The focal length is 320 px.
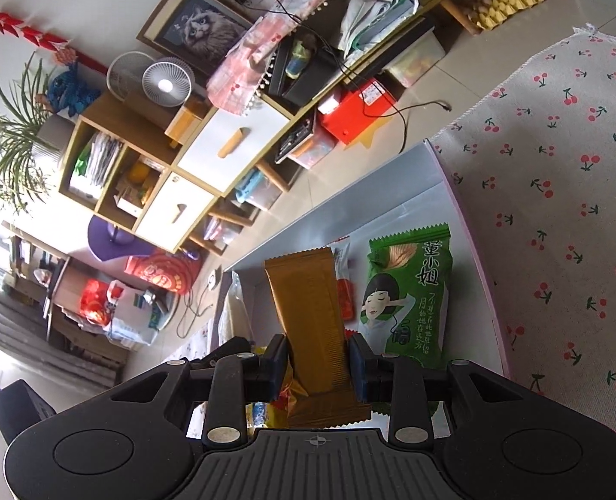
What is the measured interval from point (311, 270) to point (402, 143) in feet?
2.611

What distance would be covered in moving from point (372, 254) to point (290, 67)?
2.507 feet

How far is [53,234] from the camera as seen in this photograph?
145.3 centimetres

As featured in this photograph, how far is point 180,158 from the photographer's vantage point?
0.981 m

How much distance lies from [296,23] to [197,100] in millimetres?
410

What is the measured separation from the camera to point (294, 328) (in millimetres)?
117

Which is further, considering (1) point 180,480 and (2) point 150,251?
(2) point 150,251

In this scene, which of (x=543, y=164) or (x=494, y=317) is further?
(x=543, y=164)

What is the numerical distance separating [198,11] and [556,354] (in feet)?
4.018

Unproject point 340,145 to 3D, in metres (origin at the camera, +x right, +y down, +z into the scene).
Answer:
(0.107, -0.352, 1.036)

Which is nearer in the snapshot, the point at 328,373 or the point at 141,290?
the point at 328,373

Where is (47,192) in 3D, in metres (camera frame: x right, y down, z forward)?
(-1.213, -0.281, 1.106)

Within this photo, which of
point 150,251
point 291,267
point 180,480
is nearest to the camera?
point 180,480

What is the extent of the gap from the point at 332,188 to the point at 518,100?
768mm

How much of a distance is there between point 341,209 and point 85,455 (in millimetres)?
251

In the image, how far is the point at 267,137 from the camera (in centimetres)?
96.9

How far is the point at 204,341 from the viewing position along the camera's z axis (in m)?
0.419

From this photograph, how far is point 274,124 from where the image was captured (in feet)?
3.082

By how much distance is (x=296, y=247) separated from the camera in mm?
308

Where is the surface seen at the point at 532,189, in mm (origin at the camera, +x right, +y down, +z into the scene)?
(149, -42, 173)

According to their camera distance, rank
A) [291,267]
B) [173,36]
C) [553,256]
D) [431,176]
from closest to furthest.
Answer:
1. [291,267]
2. [553,256]
3. [431,176]
4. [173,36]

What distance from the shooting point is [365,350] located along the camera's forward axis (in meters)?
0.105

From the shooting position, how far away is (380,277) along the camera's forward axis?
0.601 feet
